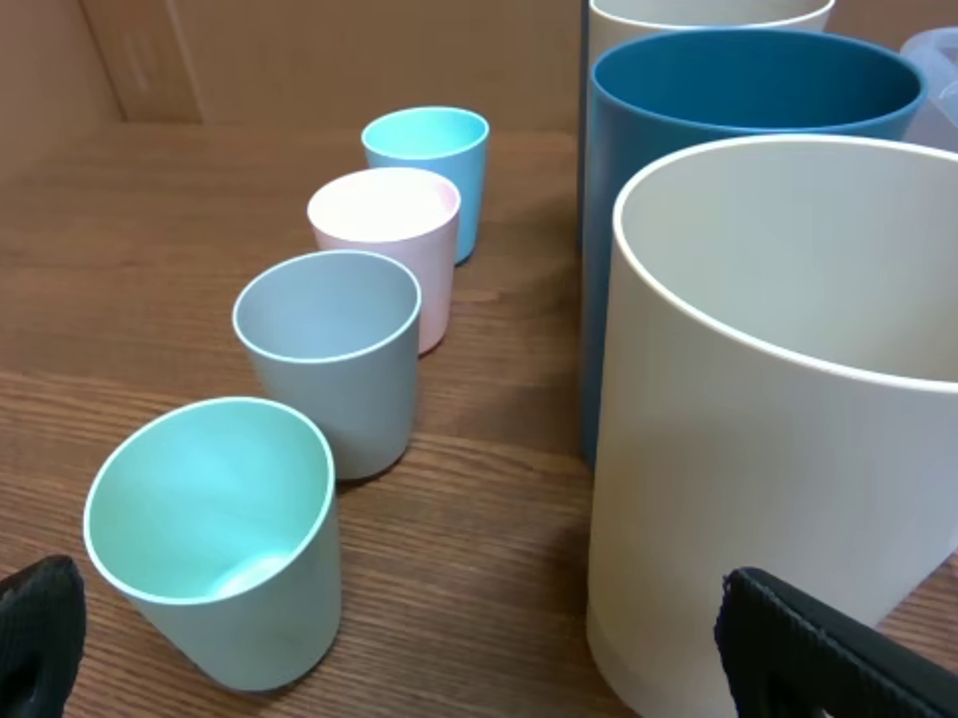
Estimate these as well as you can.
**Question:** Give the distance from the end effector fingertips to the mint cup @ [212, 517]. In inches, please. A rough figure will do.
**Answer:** Around 7in.

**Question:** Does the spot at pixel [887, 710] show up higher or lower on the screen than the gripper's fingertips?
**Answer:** Lower.

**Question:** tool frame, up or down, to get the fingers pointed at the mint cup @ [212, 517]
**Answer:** Down.

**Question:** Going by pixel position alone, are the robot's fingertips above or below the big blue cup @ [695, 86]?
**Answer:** Below.

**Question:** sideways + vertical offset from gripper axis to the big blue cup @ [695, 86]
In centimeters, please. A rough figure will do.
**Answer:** 10cm right, 6cm up.

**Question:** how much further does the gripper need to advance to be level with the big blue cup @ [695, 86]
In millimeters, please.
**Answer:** Around 181mm.

